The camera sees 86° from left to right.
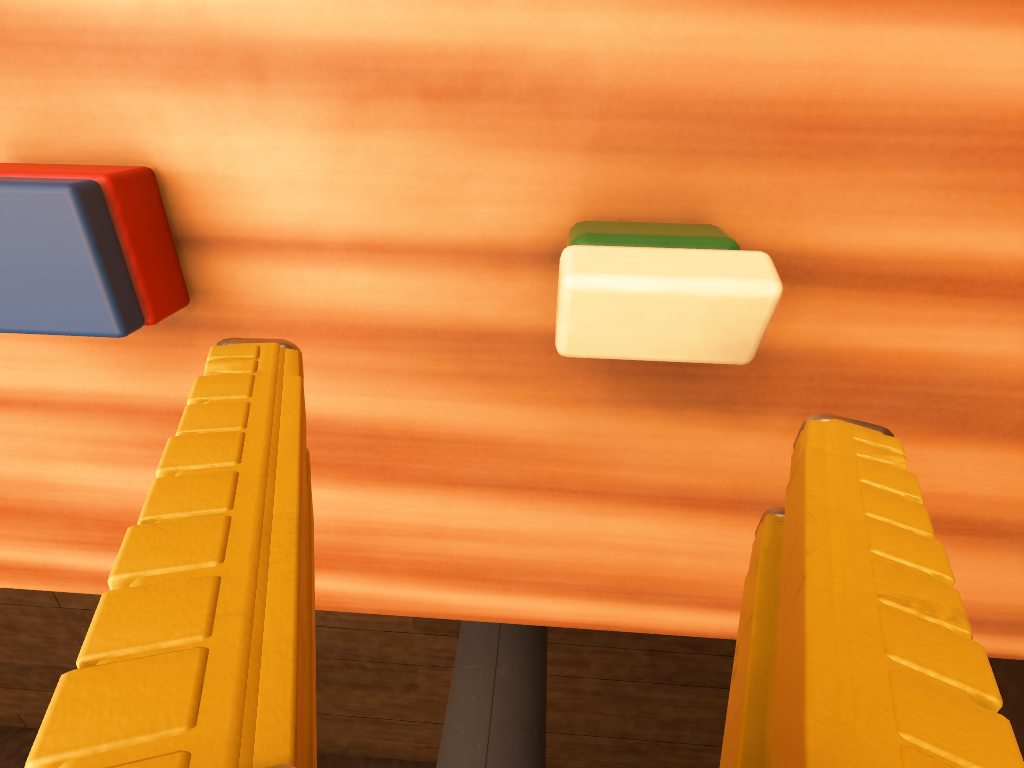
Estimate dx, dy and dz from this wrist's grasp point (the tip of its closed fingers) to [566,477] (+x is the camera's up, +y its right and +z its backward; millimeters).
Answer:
(-27, 18, -110)

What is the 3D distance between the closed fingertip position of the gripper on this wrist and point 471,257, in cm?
9.4

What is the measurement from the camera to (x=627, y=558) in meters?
0.277

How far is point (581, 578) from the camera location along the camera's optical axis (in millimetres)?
286

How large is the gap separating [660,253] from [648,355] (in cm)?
3.1

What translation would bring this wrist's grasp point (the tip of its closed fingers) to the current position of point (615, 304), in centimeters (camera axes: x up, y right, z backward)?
(3.9, 2.2, -0.9)

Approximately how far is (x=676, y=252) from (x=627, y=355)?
3.3 cm

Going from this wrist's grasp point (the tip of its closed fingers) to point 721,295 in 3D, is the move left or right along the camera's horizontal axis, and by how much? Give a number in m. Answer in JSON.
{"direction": "right", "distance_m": 0.050}

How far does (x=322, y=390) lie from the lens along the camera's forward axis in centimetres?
24.2

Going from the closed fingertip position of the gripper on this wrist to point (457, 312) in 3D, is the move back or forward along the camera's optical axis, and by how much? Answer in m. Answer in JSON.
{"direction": "forward", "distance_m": 0.075}

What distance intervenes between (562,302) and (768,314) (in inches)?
2.29

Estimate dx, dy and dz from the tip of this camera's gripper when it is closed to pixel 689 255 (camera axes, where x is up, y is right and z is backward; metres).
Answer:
(0.053, 0.043, -0.012)

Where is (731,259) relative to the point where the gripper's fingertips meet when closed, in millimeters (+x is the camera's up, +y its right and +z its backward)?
(52, 55, -10)

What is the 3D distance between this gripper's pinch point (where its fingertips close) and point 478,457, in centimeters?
11.2

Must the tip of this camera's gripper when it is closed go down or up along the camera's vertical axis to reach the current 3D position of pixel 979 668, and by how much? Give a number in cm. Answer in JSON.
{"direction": "down", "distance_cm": 2.1}

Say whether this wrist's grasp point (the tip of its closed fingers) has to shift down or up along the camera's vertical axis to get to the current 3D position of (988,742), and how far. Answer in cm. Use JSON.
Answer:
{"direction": "down", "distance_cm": 2.5}

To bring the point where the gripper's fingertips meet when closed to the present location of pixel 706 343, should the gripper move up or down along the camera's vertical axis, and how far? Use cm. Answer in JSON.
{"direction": "up", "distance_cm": 2.9}

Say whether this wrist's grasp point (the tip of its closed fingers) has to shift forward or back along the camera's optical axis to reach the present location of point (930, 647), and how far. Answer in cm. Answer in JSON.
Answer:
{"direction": "back", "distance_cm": 7.2}

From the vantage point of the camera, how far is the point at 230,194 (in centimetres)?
20.4

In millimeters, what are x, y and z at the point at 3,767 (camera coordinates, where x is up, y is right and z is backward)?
(-1342, -1779, -1911)
